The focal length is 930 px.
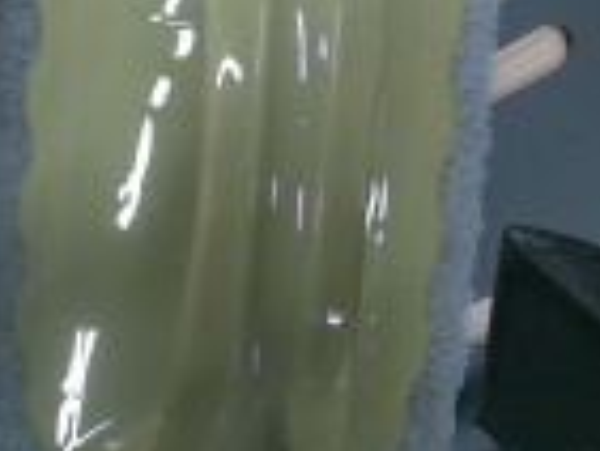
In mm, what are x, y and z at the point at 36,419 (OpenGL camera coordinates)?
(-38, -28, -130)

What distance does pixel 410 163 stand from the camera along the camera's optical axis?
0.14 m

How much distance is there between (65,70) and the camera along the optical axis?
0.13 meters

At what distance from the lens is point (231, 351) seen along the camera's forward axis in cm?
12.3

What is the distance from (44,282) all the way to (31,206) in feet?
0.04

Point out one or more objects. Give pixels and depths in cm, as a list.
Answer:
- sponge [240, 138]: 11.9 cm

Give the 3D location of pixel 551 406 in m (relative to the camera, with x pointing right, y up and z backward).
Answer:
(0.023, -0.018, -0.096)

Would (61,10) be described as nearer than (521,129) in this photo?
Yes

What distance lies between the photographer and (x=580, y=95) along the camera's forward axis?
180 mm

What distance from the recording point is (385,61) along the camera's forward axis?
0.13 metres

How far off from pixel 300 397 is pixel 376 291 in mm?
18

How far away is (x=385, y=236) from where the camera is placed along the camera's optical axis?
0.437 feet

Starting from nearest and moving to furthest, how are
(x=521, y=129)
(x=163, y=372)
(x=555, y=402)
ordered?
(x=555, y=402)
(x=163, y=372)
(x=521, y=129)

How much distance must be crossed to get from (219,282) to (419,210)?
0.03 meters

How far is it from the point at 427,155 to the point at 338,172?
0.059ft

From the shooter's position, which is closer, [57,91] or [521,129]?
[57,91]

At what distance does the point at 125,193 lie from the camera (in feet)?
0.40

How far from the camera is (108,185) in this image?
12.3 cm
